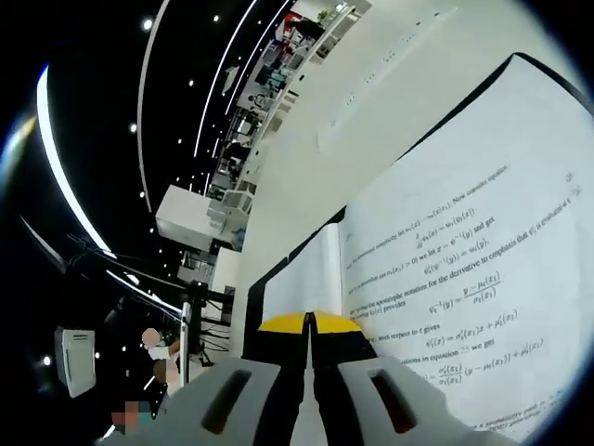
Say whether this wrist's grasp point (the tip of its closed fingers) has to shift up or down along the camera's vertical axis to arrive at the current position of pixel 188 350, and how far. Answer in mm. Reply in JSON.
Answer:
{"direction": "down", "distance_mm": 247}

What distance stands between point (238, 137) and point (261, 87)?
5.260 ft

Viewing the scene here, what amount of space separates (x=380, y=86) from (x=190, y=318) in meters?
0.593

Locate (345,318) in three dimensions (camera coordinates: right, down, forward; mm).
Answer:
(23, 52, 102)

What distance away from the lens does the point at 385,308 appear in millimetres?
82

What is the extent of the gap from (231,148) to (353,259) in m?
4.871

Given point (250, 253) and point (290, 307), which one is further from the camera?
point (250, 253)

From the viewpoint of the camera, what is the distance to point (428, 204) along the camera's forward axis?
79mm

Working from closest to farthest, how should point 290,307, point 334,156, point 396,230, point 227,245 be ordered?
point 396,230, point 290,307, point 334,156, point 227,245

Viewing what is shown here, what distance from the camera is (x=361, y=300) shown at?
0.320 feet

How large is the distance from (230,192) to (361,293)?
10.428ft

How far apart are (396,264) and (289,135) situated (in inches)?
21.17

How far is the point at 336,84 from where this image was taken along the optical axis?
1.003 ft

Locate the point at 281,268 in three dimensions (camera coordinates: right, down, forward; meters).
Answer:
(-0.030, 0.053, 0.251)

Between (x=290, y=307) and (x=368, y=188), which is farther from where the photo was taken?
(x=290, y=307)

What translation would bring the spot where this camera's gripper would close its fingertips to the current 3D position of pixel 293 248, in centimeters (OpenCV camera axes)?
(-1.7, -3.6, 11.1)

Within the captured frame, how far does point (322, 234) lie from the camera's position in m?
0.160

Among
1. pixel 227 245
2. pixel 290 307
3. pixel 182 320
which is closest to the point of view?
pixel 290 307

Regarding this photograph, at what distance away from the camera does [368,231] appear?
11.0cm

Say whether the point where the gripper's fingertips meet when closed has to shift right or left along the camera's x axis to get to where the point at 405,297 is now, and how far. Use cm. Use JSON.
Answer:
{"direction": "right", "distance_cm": 4.0}

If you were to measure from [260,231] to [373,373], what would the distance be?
0.412m

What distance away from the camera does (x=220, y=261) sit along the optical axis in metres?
1.825

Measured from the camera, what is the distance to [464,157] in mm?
65

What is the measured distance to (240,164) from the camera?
4401mm

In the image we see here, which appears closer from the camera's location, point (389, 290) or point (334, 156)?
point (389, 290)

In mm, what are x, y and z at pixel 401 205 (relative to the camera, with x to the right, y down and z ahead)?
(51, -11, 94)

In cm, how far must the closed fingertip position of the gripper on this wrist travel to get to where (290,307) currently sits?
6.5
